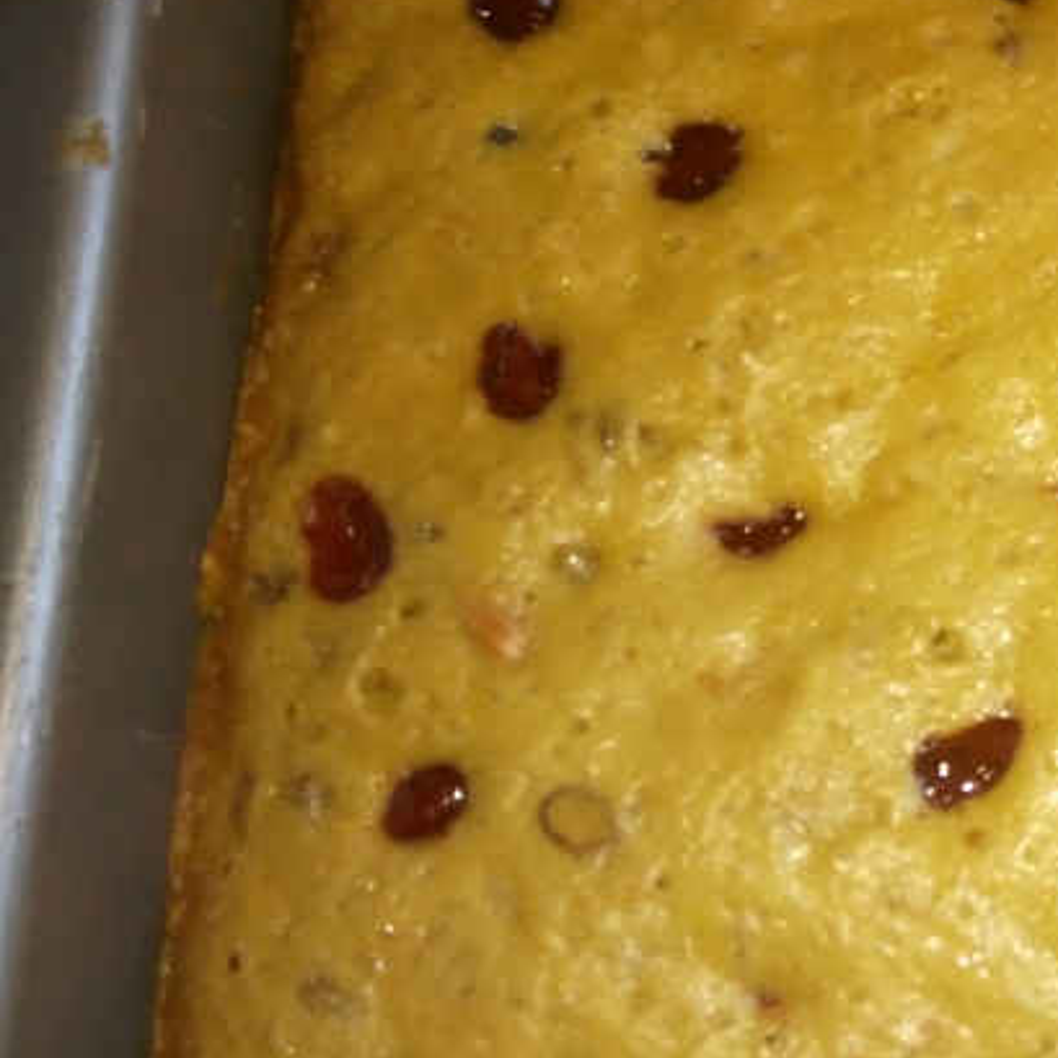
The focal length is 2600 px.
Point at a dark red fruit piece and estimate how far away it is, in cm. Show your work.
Position in the image: (345, 539)
Edges: (337, 477), (353, 601)
Size in pixels = √((353 - 337)² + (601 - 477)²) = 125 px
True size ≈ 1.4 cm
Depth = focal length × true size / size in pixels = 2600 × 1.4 / 125 = 29.1 cm
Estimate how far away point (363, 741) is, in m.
0.286
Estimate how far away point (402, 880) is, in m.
0.282
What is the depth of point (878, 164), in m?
0.292
